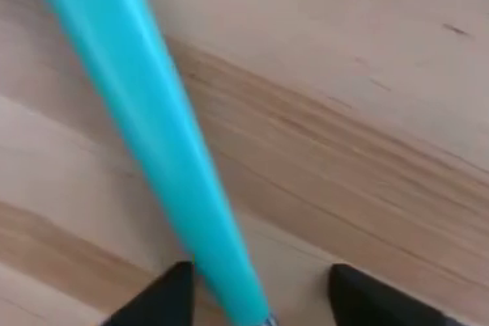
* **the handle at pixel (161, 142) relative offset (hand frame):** left by 2 centimetres, then up by 4 centimetres, then back by 1 centimetre
